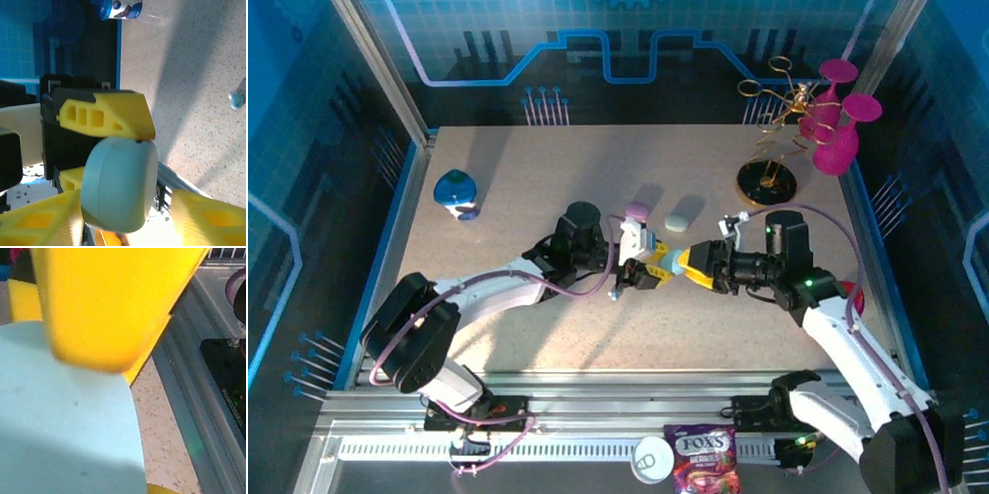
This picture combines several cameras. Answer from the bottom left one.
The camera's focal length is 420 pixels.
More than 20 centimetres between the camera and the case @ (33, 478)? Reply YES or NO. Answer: NO
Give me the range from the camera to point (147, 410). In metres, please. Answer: 0.409 metres
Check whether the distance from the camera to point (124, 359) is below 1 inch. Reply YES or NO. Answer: NO
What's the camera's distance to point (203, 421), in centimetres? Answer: 41.8 centimetres
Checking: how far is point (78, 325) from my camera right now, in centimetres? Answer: 7.3 centimetres
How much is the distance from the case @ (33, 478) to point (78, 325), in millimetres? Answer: 28 millimetres
